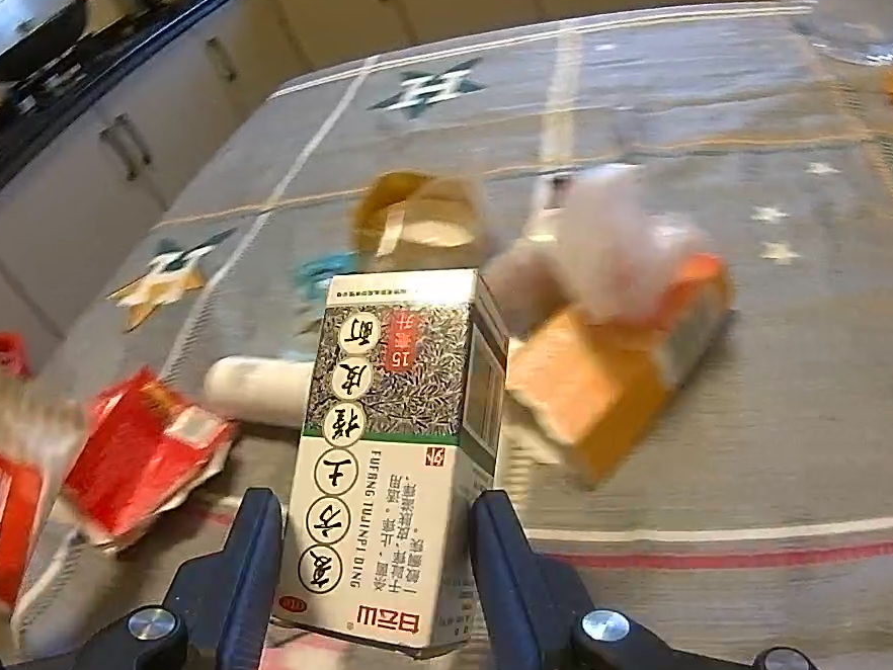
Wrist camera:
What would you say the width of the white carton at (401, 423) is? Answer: ~3.9 centimeters.
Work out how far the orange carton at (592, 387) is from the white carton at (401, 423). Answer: ~11.8 centimeters.
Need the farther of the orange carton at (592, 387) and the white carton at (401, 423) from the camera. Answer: The orange carton.
